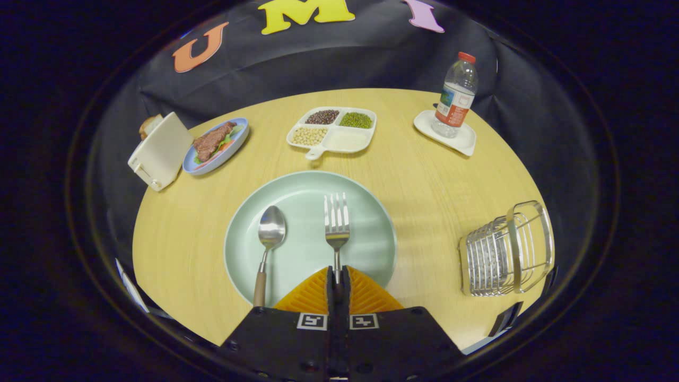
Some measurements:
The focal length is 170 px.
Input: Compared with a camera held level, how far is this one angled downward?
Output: 56°
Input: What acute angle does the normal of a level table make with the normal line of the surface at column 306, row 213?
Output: 2°
